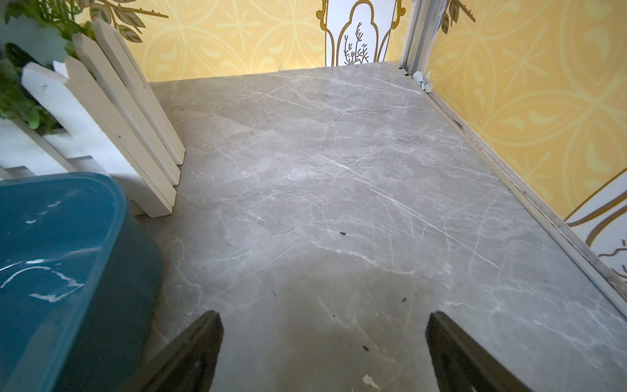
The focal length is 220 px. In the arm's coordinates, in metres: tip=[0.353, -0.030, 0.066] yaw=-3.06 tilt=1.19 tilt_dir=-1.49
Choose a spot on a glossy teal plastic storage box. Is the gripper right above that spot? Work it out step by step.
Glossy teal plastic storage box: pixel (81, 262)
Where the gripper would land: (321, 350)
Error right in the picture ≈ -0.188 m
Error up in the picture ≈ 0.052 m
Picture right, in the arm's axes = (cos(yaw), sin(yaw)) = (cos(-3.06), sin(-3.06)) = (-0.997, -0.082)
Picture up, in the arm's axes = (-sin(yaw), cos(yaw)) = (0.082, -0.997)
Move = error right · picture right + error up · picture up = -0.188 · (-0.997, -0.082) + 0.052 · (0.082, -0.997) = (0.192, -0.036) m
Target = tip + move = (0.353, -0.030) + (0.192, -0.036) = (0.545, -0.066) m
Length of the move = √(0.192² + (-0.036)²) = 0.195 m
Lined up (within 0.02 m)? 0.195 ≥ 0.02, so no
